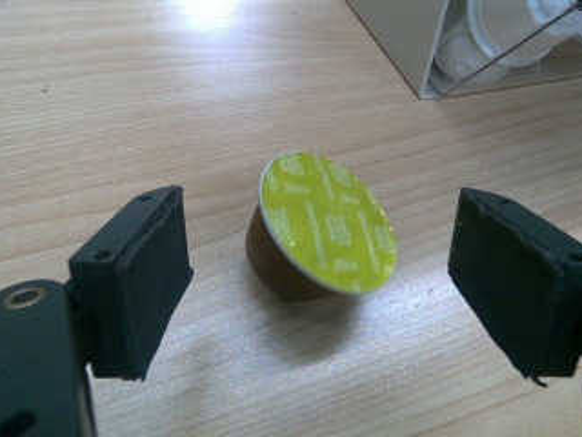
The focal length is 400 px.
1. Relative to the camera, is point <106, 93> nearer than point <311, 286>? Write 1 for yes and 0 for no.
0
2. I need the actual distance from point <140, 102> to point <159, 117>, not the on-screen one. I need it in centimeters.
1.4 centimetres
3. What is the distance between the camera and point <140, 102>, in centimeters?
19.7 centimetres
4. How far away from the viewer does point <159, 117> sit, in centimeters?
19.3 centimetres
